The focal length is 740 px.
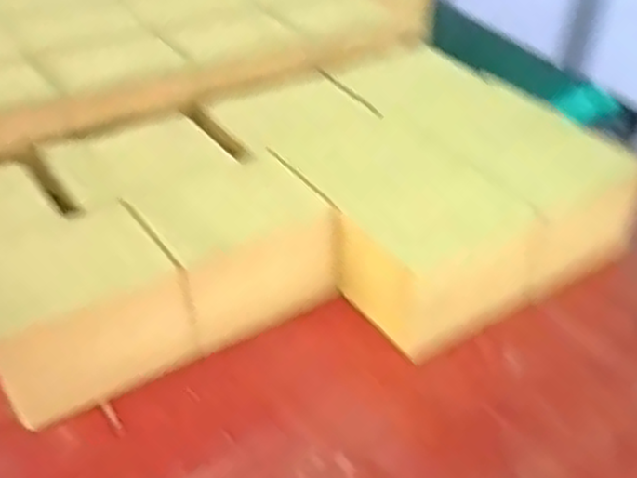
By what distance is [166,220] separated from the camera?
2.321 ft

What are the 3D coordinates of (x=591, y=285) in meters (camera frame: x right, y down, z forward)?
(0.288, 0.048, 0.778)

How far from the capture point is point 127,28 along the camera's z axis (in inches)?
37.92

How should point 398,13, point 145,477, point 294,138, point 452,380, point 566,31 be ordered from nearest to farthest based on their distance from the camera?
point 145,477
point 452,380
point 294,138
point 398,13
point 566,31

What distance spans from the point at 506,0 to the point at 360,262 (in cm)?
170.1

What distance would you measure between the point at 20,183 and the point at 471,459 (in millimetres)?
469

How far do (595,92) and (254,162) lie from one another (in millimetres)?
811

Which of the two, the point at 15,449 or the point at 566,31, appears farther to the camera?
the point at 566,31

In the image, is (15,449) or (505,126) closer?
(15,449)

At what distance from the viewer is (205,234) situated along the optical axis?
2.332 ft

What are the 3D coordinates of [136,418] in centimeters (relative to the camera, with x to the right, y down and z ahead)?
(-15.5, 15.3, 63.1)

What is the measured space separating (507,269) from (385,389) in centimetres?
20.6

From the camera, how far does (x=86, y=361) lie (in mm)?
629

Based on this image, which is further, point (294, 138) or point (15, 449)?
point (294, 138)

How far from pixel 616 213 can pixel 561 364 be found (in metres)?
0.20

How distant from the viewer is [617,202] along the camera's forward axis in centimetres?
80.3

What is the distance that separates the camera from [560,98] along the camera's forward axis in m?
1.35

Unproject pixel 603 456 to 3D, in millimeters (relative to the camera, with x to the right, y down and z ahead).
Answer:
(240, 183, 622)

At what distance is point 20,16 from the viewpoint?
37.81 inches

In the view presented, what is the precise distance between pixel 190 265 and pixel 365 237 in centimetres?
16.8

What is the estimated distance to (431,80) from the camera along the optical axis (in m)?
0.90

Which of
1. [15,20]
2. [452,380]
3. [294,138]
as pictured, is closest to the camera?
[452,380]

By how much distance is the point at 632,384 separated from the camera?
2.241ft
